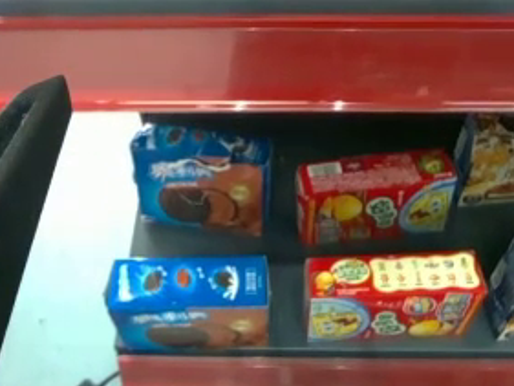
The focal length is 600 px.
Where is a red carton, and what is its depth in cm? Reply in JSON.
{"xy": [377, 295], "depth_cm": 49.2}
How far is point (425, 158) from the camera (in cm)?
57.7
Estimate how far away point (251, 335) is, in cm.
52.0
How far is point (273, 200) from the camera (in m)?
0.631
